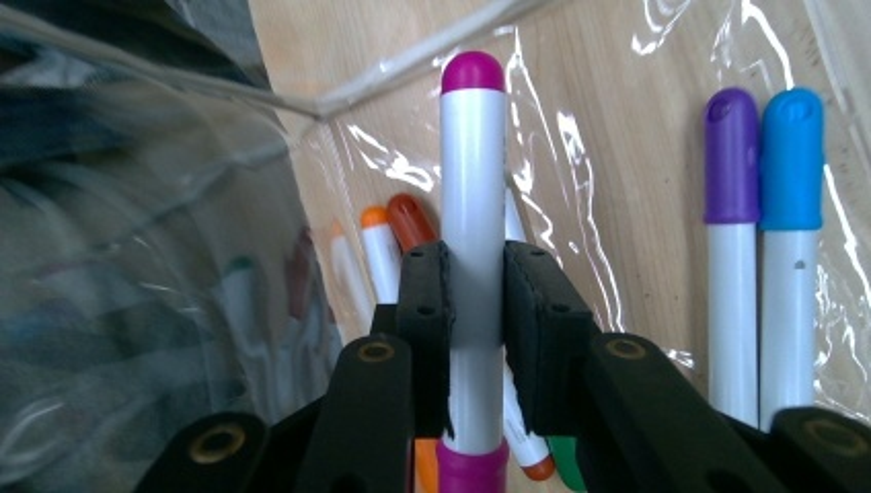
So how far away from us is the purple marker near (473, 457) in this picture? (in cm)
approximately 10.8cm

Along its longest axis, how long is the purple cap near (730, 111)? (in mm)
approximately 46mm

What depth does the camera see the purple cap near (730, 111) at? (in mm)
approximately 153mm

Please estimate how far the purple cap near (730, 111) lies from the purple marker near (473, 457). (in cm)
approximately 14.2cm

